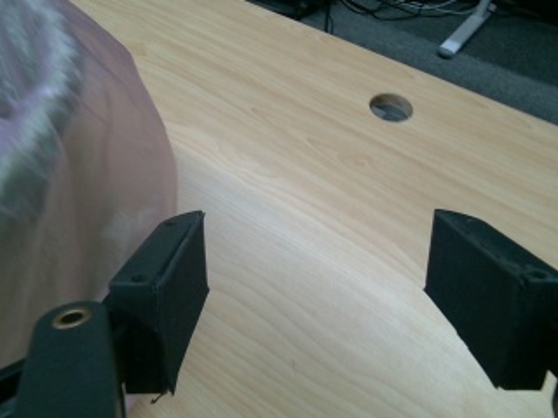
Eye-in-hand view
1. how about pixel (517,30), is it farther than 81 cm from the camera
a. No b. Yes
b
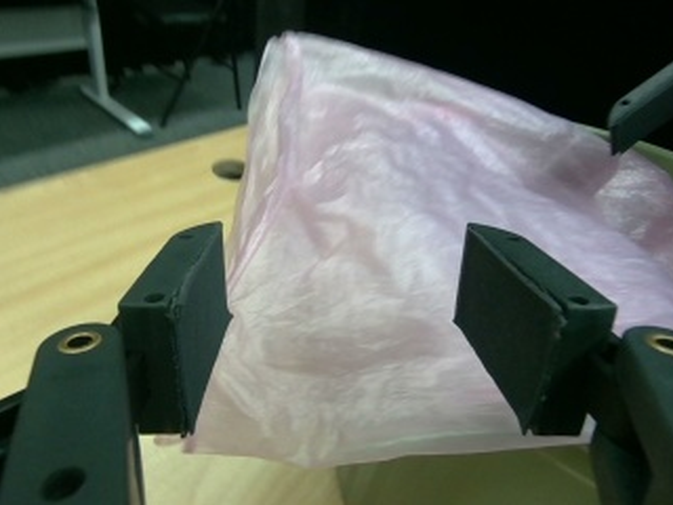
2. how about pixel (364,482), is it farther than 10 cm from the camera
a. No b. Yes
b
